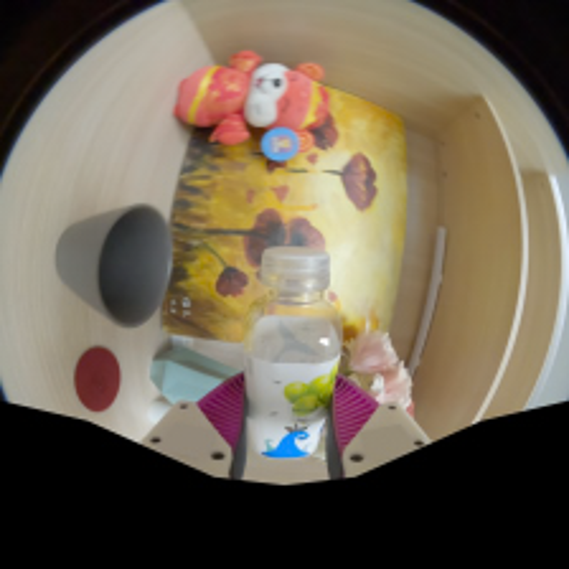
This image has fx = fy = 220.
The range from the camera to the point at (113,199) is 17.5 cm.
Of the pair the point at (372,176) and the point at (308,123), the one farther out is the point at (372,176).
Looking through the camera, the point at (303,361) is about 10.1 cm away.
Measured in 3D, the distance from the point at (415,303) to the point at (303,361) is 40.2 cm.
Comparing the point at (415,303) with the point at (217,303), the object at greater depth is the point at (415,303).
The point at (440,331) is at a depth of 34.1 cm.
